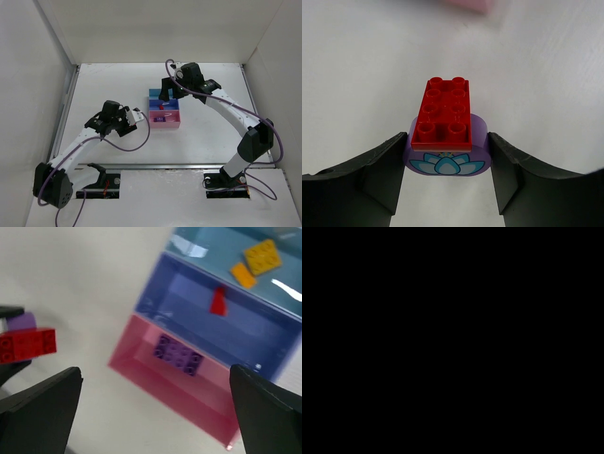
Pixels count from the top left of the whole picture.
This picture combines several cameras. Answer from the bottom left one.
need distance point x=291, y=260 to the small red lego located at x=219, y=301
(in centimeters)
9.4 centimeters
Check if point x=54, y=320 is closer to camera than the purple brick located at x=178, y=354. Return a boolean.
false
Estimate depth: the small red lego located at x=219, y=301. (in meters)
0.309 meters
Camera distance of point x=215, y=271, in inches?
12.7 inches
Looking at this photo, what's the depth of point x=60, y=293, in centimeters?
42.4 centimeters
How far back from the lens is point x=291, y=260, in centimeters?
28.8 centimeters
